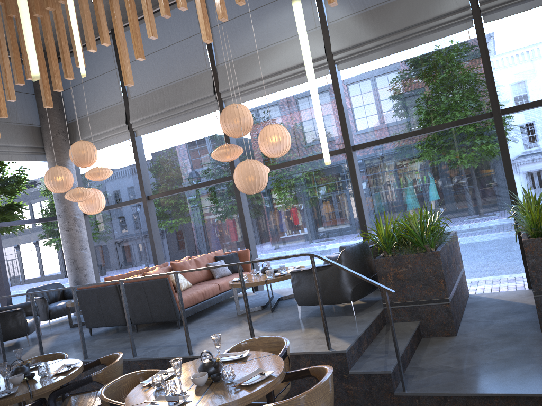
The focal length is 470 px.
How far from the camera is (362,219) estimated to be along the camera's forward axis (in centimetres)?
710

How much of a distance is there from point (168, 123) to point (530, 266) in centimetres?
639

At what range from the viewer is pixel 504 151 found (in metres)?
6.18

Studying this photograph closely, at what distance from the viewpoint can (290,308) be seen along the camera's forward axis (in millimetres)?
6042

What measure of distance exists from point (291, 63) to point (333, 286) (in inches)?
154

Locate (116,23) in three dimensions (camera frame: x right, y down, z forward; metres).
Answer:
(-1.78, -2.07, 5.41)

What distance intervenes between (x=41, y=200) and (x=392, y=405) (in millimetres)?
38046

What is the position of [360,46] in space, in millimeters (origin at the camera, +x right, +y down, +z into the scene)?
(1319, -2321, 6942)

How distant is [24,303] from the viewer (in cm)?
768

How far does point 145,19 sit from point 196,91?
3057 millimetres

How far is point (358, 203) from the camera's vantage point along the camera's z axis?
23.3ft

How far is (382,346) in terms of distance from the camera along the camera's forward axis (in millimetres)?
4429

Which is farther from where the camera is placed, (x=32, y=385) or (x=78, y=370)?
(x=78, y=370)

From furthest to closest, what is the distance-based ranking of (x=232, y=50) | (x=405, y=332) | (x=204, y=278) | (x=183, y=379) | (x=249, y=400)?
(x=232, y=50) → (x=204, y=278) → (x=405, y=332) → (x=183, y=379) → (x=249, y=400)

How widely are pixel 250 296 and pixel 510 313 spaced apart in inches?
150

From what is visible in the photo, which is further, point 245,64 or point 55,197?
point 55,197

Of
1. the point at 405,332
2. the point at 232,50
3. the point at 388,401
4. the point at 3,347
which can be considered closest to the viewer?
the point at 388,401

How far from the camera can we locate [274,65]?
24.8 ft

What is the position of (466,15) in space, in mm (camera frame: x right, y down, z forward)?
(2604, -2505, 6267)

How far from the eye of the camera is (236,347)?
403cm

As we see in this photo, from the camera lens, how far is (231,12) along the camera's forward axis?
7915mm

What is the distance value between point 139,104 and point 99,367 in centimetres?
521
